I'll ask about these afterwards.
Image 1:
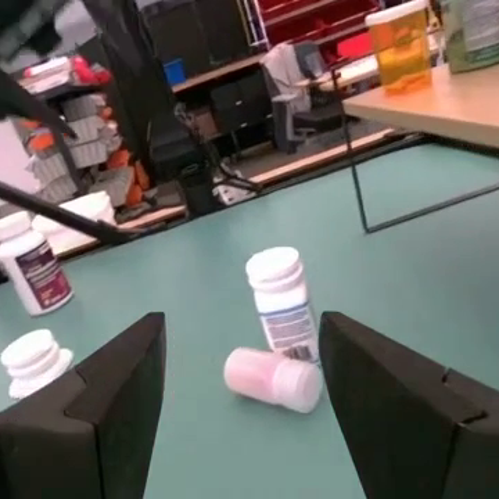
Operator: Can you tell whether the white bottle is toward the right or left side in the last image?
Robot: Left
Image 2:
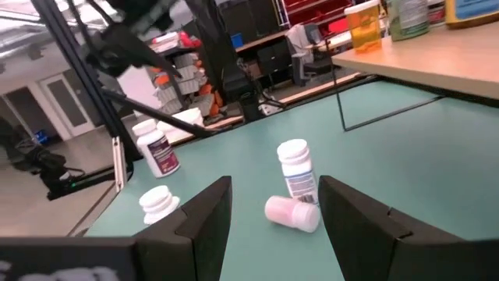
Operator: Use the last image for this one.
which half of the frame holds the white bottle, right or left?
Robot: Left
